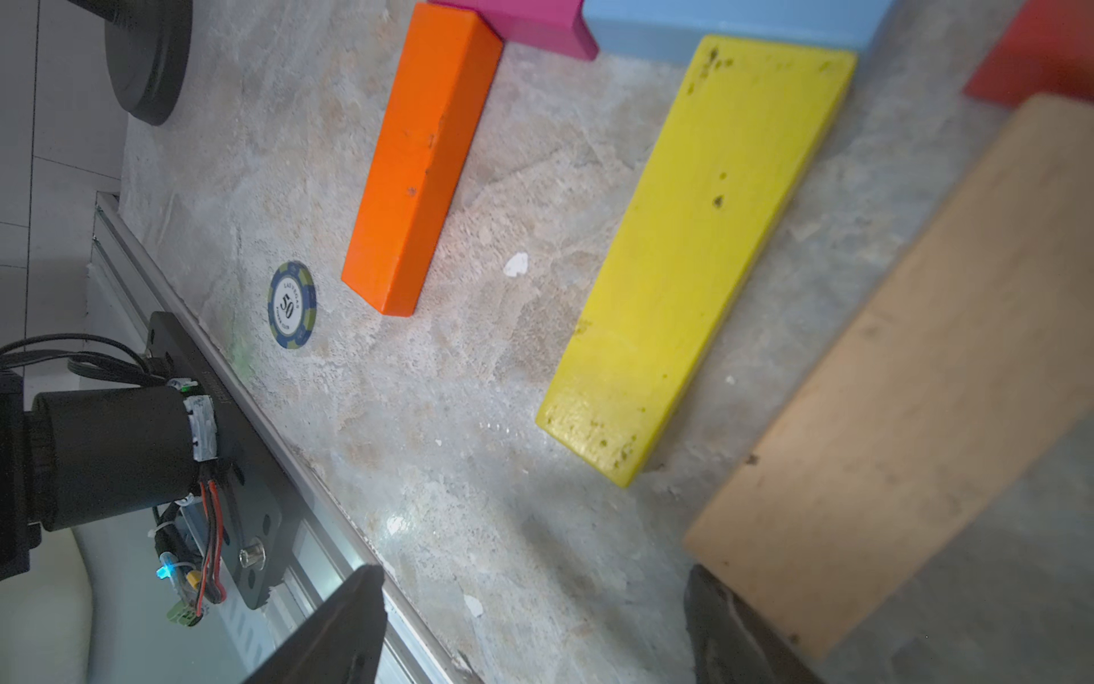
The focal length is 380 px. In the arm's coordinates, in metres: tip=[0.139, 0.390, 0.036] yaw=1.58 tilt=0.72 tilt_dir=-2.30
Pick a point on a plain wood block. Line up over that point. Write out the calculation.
Plain wood block: at (887, 386)
Going straight down, the gripper lands at: (575, 543)
Gap right in the picture ≈ 0.067 m
Gap up in the picture ≈ 0.047 m
Picture right, in the arm's axes = (cos(yaw), sin(yaw)) = (cos(1.58), sin(1.58)) = (-0.009, 1.000)
Picture up, in the arm's axes = (-sin(yaw), cos(yaw)) = (-1.000, -0.009)
Move = gap right × picture right + gap up × picture up = 0.067 × (-0.009, 1.000) + 0.047 × (-1.000, -0.009) = (-0.048, 0.067) m
New position = tip + move = (0.139, 0.390) + (-0.048, 0.067) = (0.091, 0.457) m
Length of the move = √((-0.048)² + 0.067²) = 0.082 m
Lined up before moving (within 0.02 m)? 0.082 ≥ 0.02, so no
